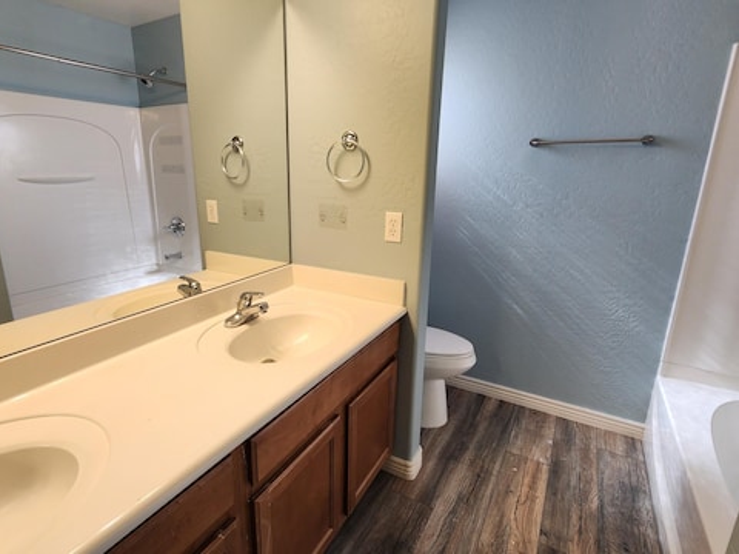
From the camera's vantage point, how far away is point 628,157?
198 centimetres

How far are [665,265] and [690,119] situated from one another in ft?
2.10

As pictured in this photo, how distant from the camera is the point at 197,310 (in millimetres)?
1375

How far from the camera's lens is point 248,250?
169cm

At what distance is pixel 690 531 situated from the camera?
1.38 meters

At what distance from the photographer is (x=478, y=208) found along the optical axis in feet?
7.66

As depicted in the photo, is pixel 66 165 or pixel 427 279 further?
pixel 427 279

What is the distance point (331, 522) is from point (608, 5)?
2.42 metres

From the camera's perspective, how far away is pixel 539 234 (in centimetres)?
222

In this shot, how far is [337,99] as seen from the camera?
1.59 m

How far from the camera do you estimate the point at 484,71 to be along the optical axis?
2192 mm

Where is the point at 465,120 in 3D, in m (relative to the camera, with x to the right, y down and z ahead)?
(0.52, -0.86, 2.28)

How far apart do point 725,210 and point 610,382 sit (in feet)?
3.13

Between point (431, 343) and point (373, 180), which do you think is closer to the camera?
point (373, 180)

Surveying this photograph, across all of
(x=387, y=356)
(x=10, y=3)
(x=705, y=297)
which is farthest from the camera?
(x=705, y=297)

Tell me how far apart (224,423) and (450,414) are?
5.87 feet

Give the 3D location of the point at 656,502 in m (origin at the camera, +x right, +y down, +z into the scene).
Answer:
(1.16, 0.92, 1.76)

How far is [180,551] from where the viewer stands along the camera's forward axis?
715 millimetres

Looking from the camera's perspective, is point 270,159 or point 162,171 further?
point 270,159

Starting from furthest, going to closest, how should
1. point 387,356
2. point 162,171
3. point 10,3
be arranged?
point 387,356, point 162,171, point 10,3

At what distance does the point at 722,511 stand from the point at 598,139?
1.53 m

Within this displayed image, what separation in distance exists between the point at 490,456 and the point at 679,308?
3.67 ft

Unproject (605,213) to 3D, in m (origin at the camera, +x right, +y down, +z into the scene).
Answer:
(1.13, -0.31, 2.07)
